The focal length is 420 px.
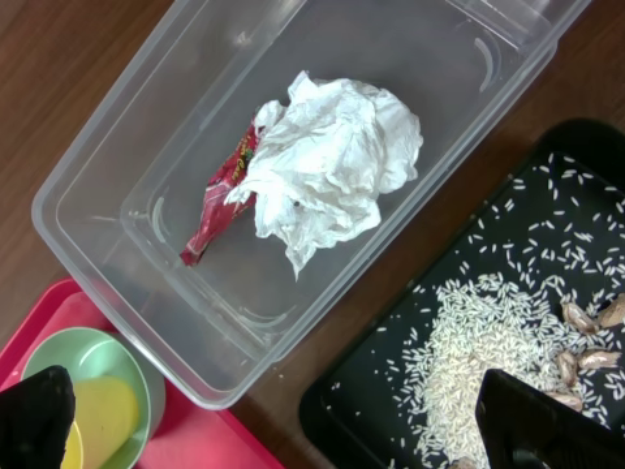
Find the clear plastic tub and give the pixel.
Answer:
(110, 223)

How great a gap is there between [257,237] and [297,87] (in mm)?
117

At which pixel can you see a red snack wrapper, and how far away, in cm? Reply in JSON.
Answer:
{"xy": [220, 202], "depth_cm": 32.1}

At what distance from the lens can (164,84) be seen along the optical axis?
284 mm

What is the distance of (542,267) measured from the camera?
0.302m

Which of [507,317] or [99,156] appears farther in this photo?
[507,317]

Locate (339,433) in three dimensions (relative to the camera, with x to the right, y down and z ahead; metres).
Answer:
(0.019, 0.147, 0.315)

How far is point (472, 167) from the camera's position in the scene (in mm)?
316

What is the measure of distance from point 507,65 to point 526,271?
0.480 ft

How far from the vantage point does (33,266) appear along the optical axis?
0.375 meters

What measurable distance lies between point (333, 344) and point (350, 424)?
0.059 m

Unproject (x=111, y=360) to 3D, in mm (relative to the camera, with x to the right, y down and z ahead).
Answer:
(-168, 105, 339)

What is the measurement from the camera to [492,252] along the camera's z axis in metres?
0.308

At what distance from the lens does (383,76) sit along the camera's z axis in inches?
12.88

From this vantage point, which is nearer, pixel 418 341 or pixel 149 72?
pixel 149 72

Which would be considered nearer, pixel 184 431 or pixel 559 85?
pixel 559 85

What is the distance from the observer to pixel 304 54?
0.339 metres

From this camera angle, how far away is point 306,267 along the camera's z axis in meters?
0.325

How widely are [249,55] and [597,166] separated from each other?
26.5 centimetres
